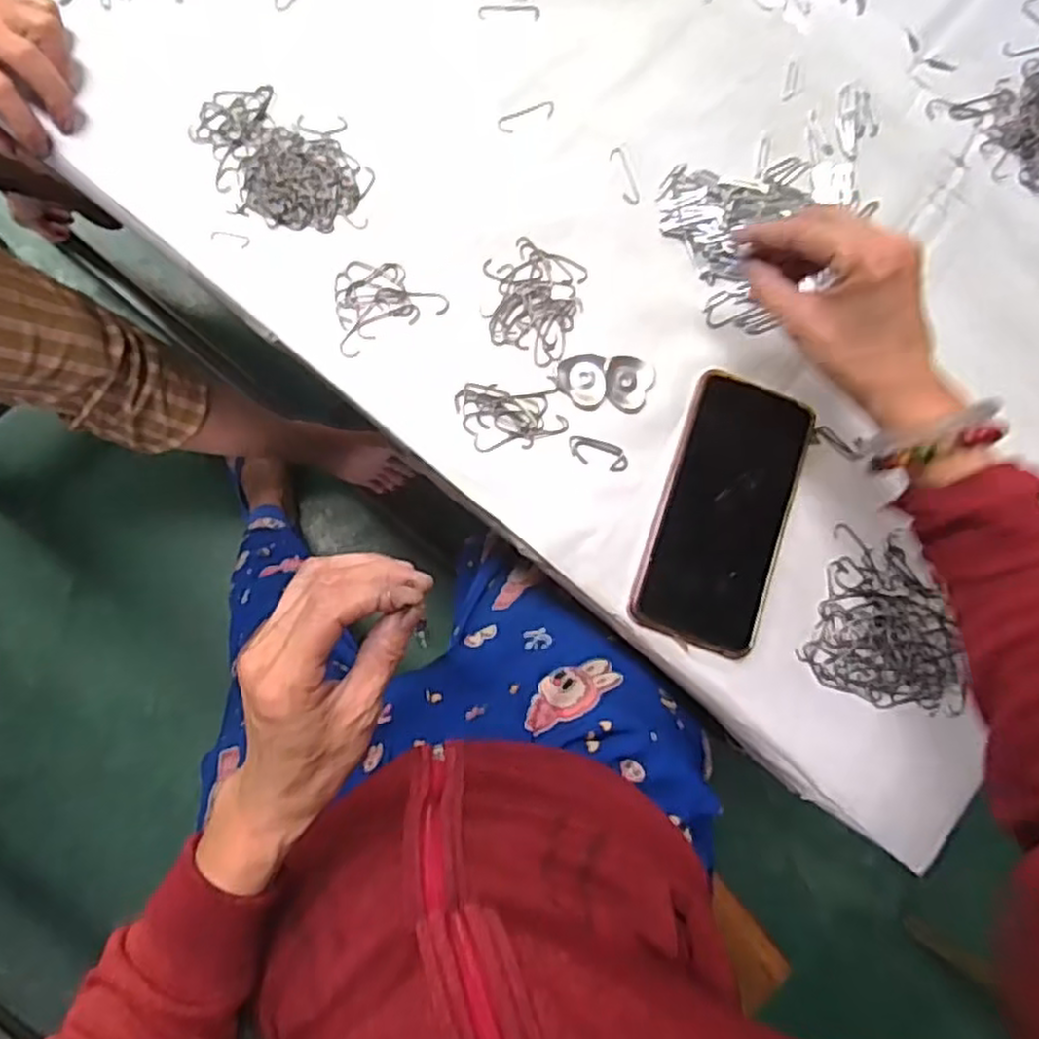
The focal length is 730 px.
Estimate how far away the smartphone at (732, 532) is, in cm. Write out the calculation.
Edges: (763, 389), (684, 644)
Actual span across the line of sight ≈ 16.9 cm
Span in the image = √((763 - 684)² + (644 - 389)²) = 267 px
Distance = focal length × actual span / span in the image = 730 × 16.9 / 267 = 46.2 cm
